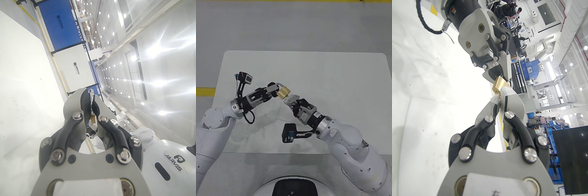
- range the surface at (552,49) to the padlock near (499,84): 7.41 metres
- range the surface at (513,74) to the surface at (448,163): 2.76 metres
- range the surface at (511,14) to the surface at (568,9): 2.53 metres
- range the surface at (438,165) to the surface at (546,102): 3.23 metres
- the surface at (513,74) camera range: 2.71 metres
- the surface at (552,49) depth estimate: 5.42 metres
